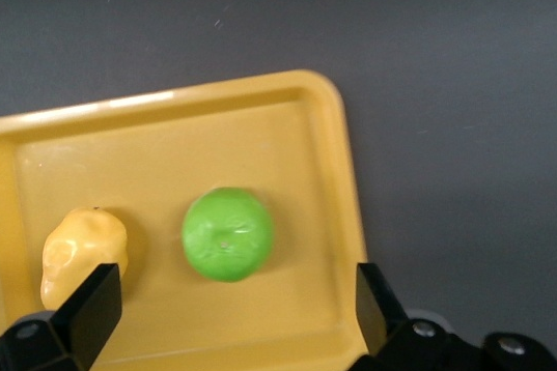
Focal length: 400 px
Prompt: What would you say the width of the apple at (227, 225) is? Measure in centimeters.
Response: About 7.2cm across.

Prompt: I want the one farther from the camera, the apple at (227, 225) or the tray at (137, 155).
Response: My answer is the tray.

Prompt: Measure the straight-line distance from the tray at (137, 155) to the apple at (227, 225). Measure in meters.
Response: 0.119m

